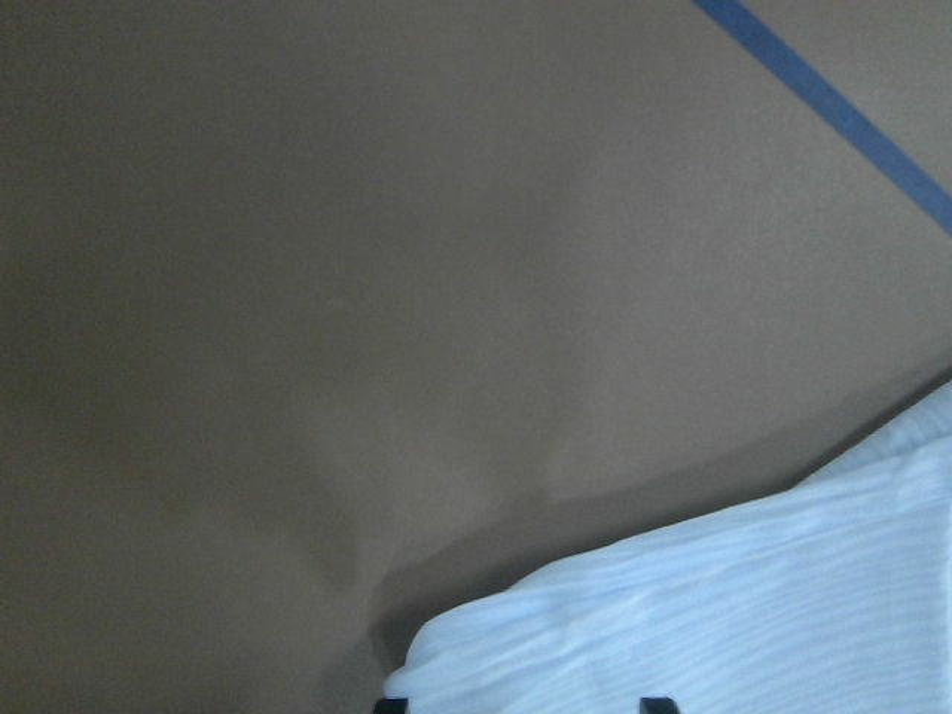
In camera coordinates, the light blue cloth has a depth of 22.1 centimetres.
